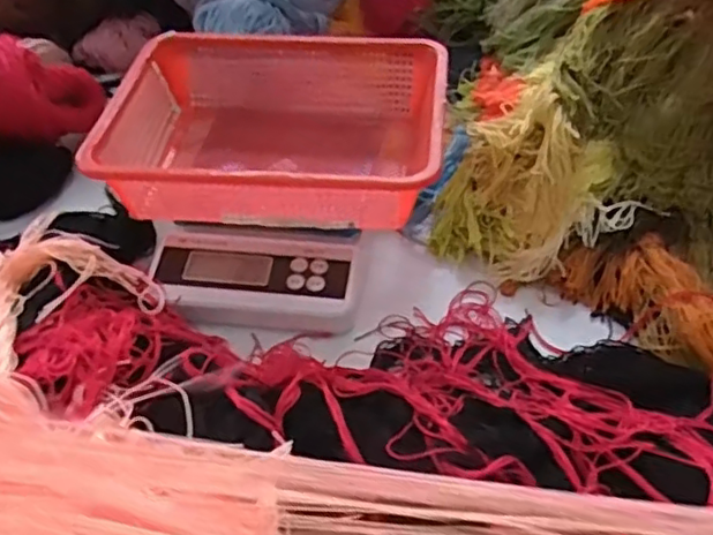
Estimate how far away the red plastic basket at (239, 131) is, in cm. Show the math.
Edges: (80, 147), (442, 161)
Real span: about 28.8 cm
Span in the image = sqrt((442 - 80)^2 + (161 - 147)^2) = 362 px
Focal length: about 710 px
Distance from the camera = focal length * real span / span in the image = 710 * 28.8 / 362 = 56.5 cm
